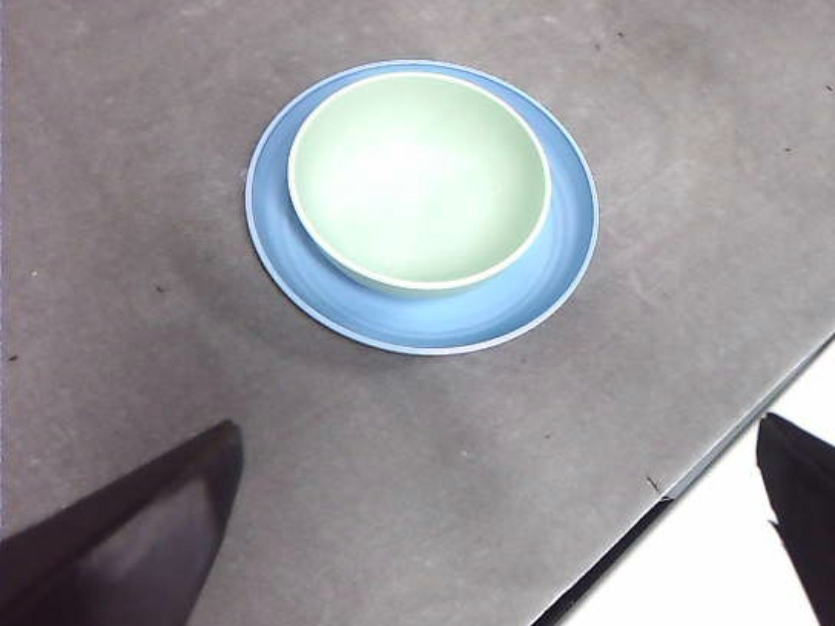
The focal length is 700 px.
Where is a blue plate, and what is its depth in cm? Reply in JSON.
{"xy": [507, 306], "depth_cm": 39.2}
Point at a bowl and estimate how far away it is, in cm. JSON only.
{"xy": [421, 184], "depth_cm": 42.3}
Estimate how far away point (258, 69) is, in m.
0.452
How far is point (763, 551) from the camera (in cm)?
36.0
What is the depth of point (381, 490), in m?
0.343
